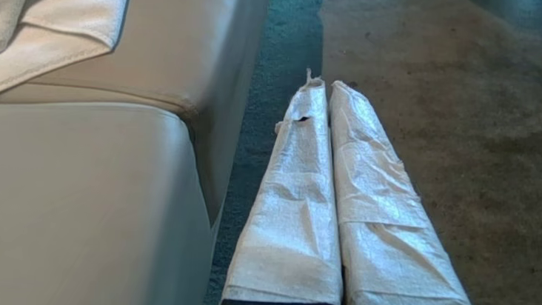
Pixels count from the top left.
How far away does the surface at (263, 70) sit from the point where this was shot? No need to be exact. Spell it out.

Forty-two inches.

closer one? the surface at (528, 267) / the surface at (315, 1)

The surface at (528, 267).

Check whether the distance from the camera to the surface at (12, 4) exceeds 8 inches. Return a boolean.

True

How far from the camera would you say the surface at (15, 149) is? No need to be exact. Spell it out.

Sixteen inches.

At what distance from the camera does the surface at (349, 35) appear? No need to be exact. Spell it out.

Forty-five inches.

